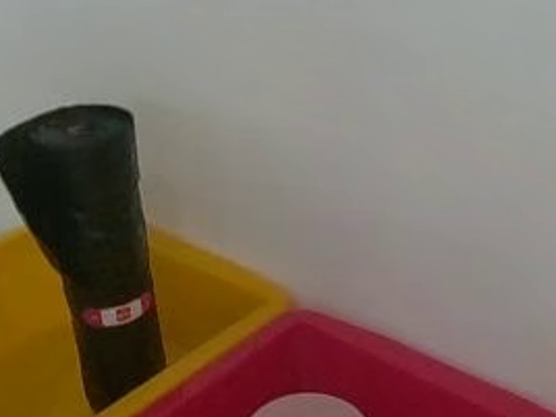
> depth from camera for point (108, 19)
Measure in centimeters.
approximately 43.4 cm
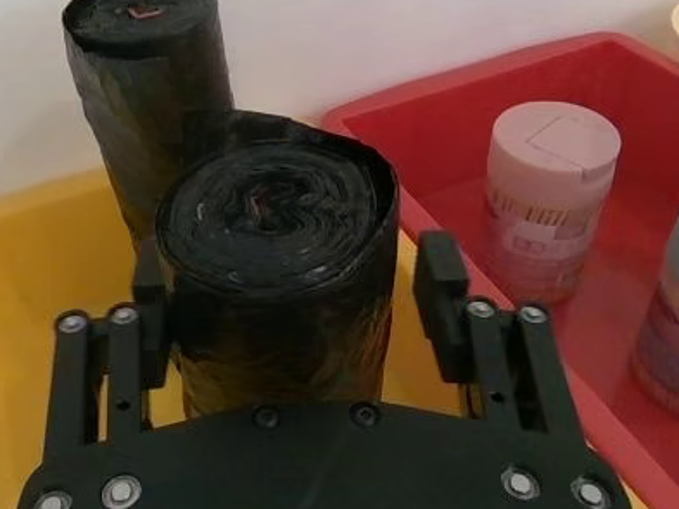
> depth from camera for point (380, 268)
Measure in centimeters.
approximately 14.7 cm
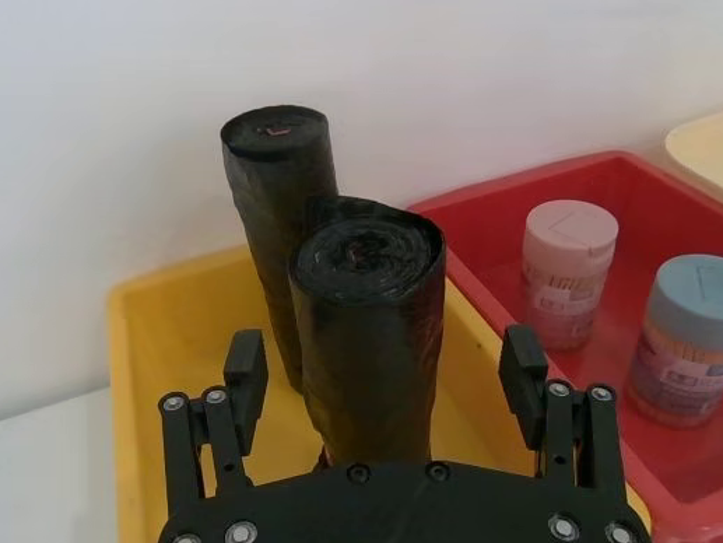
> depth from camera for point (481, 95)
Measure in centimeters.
approximately 34.6 cm
